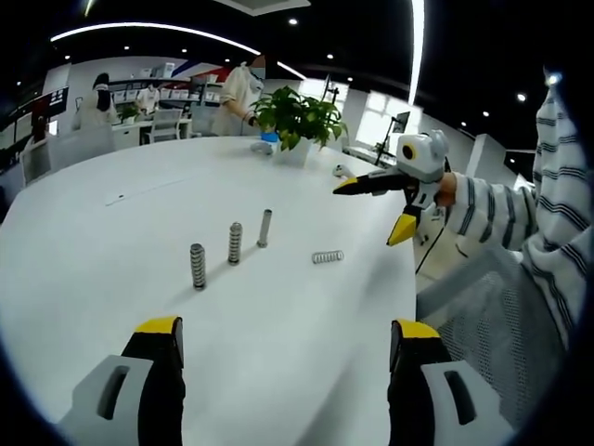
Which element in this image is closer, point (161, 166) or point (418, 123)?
point (161, 166)

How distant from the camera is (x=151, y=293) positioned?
172 mm

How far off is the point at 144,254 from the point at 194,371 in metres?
0.17

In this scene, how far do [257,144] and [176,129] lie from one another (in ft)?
7.99

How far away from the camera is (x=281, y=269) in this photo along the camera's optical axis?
0.26m

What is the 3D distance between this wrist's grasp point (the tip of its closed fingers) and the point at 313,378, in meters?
0.08

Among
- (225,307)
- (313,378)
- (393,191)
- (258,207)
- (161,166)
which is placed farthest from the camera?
(393,191)

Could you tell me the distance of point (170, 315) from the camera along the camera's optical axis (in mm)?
160

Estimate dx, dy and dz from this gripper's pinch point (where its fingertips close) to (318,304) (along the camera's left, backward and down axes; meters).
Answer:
(-0.028, -0.110, 0.030)

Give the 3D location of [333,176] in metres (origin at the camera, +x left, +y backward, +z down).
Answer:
(-0.176, -0.806, -0.235)

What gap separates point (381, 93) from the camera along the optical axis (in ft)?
13.57

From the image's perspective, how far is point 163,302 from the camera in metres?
0.17

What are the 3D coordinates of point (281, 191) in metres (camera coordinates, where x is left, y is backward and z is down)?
(0.028, -0.504, -0.102)

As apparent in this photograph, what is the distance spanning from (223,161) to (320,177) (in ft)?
1.21

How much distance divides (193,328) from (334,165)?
1.05 m

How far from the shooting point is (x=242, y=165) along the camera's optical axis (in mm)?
637

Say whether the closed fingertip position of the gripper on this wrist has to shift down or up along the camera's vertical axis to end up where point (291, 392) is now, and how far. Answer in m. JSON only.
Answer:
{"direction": "down", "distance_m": 0.082}

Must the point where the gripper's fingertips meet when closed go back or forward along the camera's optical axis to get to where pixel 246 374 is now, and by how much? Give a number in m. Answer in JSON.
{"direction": "forward", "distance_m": 0.019}

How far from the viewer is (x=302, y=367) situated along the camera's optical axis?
15.2cm

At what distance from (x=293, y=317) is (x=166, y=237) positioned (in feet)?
0.71

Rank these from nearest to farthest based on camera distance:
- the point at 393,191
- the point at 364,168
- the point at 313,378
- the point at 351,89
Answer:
the point at 313,378 < the point at 393,191 < the point at 364,168 < the point at 351,89

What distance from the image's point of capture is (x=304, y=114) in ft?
2.12

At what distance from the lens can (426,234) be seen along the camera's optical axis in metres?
2.75

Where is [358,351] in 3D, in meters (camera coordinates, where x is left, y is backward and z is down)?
(-0.072, -0.176, 0.131)

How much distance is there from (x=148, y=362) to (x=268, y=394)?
0.380ft

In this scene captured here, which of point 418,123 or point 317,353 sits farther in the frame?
point 418,123
